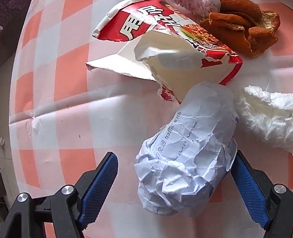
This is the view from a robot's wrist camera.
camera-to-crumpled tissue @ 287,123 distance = 0.076 m
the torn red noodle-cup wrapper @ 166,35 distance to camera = 0.080 m
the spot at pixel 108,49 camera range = 0.156 m
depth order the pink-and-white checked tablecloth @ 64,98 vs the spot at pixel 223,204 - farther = the pink-and-white checked tablecloth @ 64,98
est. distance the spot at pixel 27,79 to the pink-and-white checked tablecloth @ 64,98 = 0.102 m
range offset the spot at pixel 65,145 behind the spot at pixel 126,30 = 0.083 m
